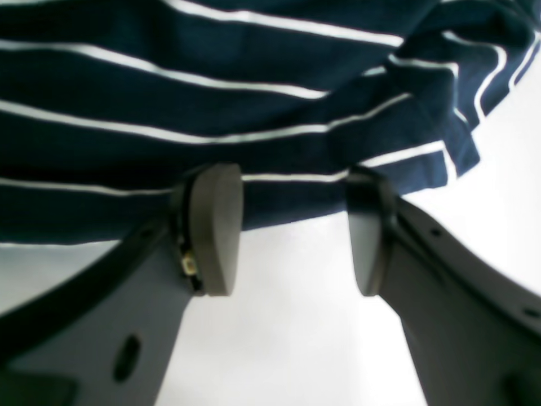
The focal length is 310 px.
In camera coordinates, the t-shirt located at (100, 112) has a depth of 12.0 centimeters.
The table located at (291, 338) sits 14.7 centimeters from the camera.
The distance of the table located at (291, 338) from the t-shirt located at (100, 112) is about 12.6 centimeters.
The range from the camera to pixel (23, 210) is 12.3 centimeters.
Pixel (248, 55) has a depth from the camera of 12.7 centimeters.
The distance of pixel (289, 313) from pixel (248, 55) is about 11.6 centimeters.
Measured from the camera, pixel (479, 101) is 15.1 centimeters away.
